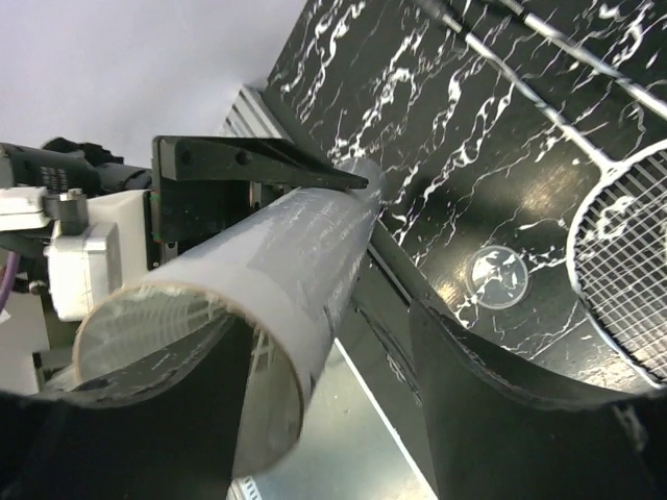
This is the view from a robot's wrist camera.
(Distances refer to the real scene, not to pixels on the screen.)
Q1. what is distance between pixel (452, 186) and pixel (294, 429)
A1. I'd say 40.2 centimeters.

Q2. Is the camera closer to pixel (184, 204) than to pixel (294, 429)? (Y/N)
A2. N

Q3. Now determine: pixel (598, 142) or pixel (324, 455), which is farther from the camera?
A3. Pixel (324, 455).

Q4. Along the viewing direction, how far away is pixel (357, 92)?
A4. 55.9 centimeters, roughly.

Q5. So how far away from us is pixel (458, 235) in this picture?
A5. Close to 46.0 centimeters.

